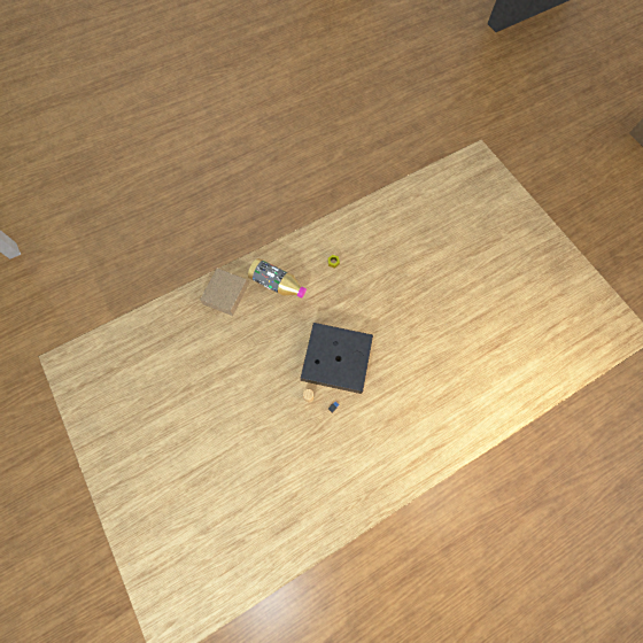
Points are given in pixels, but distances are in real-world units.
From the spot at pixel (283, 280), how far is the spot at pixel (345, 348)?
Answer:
24.8 cm
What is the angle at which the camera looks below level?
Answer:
70 degrees
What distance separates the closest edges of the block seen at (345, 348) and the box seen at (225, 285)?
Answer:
21.8 cm
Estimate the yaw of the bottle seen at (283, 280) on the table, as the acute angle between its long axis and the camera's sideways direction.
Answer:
28 degrees
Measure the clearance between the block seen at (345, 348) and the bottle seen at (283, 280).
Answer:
8.0 cm
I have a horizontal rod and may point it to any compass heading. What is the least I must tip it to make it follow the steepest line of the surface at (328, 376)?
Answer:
0 degrees
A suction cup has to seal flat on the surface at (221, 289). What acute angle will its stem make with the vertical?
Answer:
0 degrees
